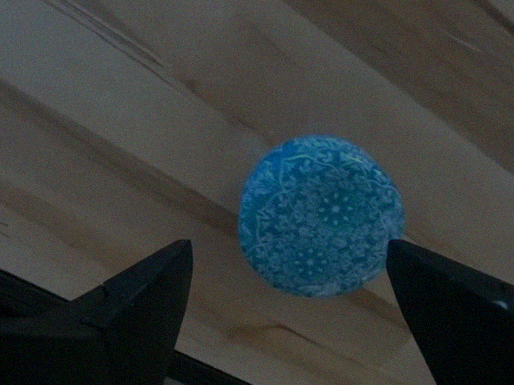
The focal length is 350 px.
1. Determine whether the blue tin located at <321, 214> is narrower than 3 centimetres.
no
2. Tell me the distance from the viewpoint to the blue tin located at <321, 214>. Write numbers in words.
thirteen centimetres
